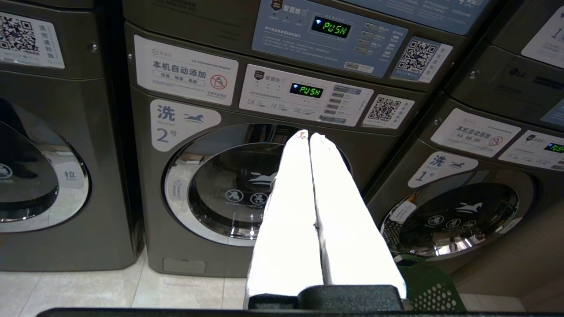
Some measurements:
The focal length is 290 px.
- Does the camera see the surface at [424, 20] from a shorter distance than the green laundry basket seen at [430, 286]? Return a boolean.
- true
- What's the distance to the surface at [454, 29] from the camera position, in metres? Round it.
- 0.55 metres
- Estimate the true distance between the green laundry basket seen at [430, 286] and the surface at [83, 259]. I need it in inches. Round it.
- 54 inches
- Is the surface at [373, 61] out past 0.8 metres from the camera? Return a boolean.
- false
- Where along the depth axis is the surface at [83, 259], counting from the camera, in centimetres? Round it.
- 102 centimetres
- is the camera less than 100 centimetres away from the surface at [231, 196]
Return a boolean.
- true
